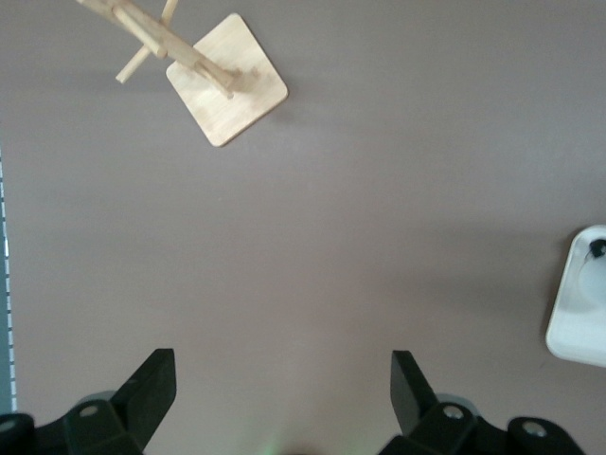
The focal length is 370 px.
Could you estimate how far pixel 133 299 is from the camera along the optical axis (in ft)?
2.365

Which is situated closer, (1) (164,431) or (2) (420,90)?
(2) (420,90)

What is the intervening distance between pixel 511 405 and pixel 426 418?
67.4 cm

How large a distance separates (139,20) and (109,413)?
1.236 ft

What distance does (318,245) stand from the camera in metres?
0.647

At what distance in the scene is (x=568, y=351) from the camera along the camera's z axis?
0.601m

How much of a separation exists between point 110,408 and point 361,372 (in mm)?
619

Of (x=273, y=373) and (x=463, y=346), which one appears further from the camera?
(x=273, y=373)

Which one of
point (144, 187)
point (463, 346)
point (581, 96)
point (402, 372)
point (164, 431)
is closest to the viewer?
point (402, 372)

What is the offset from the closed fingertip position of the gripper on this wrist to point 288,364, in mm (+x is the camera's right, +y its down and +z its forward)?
(-23, 188, 526)

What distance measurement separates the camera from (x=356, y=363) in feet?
2.195

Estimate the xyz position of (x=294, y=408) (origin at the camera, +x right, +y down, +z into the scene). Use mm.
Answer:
(-21, 339, 702)

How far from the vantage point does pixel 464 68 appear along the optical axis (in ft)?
1.864

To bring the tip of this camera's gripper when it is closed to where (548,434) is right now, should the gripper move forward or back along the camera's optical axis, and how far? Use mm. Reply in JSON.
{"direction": "back", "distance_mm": 72}

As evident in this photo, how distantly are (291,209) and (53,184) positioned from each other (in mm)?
475

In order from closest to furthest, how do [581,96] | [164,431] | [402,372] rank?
[402,372] < [581,96] < [164,431]

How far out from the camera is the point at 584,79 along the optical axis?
0.545 meters

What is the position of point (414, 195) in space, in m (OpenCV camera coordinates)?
(0.180, -0.059, 0.609)

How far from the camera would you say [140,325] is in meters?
0.727

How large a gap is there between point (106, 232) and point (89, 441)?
0.705m

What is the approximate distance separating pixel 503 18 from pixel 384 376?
0.616m

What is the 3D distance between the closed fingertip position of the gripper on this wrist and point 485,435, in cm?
8.8

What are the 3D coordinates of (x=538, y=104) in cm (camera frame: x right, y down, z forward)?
(35.7, -19.5, 55.9)

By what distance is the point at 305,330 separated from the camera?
0.675 metres

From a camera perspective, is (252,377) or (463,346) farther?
(252,377)

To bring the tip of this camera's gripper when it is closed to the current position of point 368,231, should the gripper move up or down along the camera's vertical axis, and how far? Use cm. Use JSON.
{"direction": "up", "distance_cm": 6.2}

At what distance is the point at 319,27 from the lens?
0.592 metres
